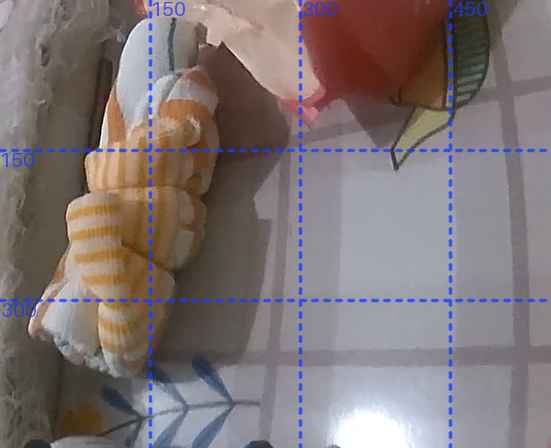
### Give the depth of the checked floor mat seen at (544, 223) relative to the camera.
14.7cm

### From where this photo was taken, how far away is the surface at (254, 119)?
21.6cm

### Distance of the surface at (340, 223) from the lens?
18.4cm

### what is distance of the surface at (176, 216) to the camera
18.6cm

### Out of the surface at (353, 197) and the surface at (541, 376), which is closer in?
The surface at (541, 376)

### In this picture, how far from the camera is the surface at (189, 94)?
19.4cm

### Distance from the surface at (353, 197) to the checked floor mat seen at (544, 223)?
5.9cm

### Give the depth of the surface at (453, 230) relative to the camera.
16.2cm

